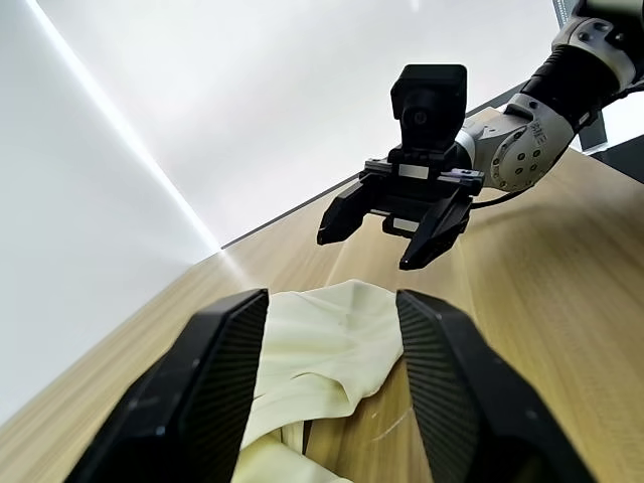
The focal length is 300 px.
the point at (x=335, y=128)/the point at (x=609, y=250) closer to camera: the point at (x=609, y=250)
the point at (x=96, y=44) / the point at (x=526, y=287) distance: 1.07 m
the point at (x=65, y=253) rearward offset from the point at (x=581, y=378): 0.53 m
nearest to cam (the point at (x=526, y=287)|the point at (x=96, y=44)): the point at (x=526, y=287)
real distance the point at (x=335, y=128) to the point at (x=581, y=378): 0.75 m
